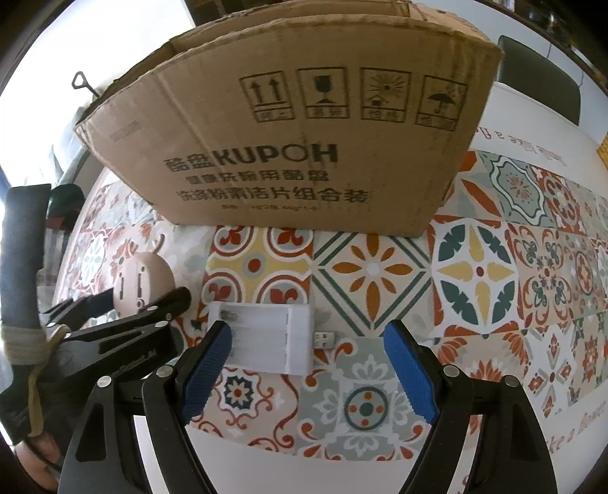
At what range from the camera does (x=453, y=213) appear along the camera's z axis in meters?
0.17

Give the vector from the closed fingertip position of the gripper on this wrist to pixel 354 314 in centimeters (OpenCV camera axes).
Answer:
(3.1, 0.0, 2.8)

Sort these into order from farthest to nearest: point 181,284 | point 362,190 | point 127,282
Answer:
point 181,284
point 127,282
point 362,190

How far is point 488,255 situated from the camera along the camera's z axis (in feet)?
0.50

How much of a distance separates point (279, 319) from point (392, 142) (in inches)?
4.96

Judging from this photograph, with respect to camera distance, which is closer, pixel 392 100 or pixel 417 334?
pixel 392 100

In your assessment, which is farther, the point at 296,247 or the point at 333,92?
the point at 296,247

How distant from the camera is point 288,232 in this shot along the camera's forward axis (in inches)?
7.45

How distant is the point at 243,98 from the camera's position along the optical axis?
0.07m

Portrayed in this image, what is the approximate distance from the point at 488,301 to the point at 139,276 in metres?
0.27

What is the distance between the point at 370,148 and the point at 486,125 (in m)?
0.28

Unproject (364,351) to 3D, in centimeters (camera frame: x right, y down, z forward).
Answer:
(3.9, 6.0, 14.6)

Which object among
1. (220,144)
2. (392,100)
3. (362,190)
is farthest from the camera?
(362,190)

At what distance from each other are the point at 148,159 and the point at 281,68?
0.10 metres

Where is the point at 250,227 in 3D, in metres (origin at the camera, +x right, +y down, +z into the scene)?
(-0.050, -0.030, 0.197)

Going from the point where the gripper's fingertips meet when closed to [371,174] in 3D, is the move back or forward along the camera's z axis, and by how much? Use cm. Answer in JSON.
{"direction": "back", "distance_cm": 1.8}

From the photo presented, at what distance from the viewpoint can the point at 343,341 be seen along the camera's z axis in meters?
0.15

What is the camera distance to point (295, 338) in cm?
14.1

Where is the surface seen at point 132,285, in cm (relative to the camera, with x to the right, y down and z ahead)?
(-13.4, 1.8, 14.2)

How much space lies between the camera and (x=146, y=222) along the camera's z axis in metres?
0.23

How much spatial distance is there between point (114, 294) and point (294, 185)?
17.2cm

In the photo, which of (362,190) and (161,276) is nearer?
(362,190)

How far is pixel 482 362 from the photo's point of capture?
4.94 inches

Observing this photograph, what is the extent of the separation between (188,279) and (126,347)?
0.11 meters

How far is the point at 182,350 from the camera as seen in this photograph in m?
0.17

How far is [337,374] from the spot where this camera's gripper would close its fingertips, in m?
0.04

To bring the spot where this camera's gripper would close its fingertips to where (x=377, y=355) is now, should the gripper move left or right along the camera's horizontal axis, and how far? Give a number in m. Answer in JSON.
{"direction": "right", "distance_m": 0.046}
